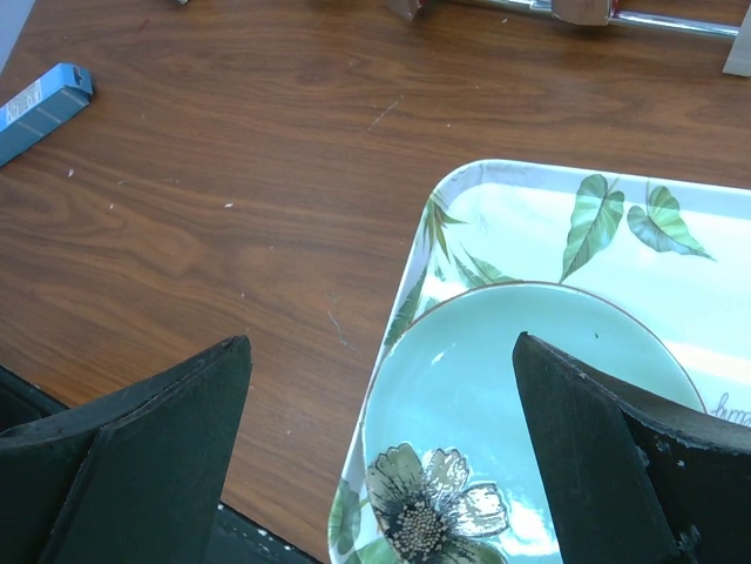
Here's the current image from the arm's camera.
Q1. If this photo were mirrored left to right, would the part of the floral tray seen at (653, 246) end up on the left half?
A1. Yes.

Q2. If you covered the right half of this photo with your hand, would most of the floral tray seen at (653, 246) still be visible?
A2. No.

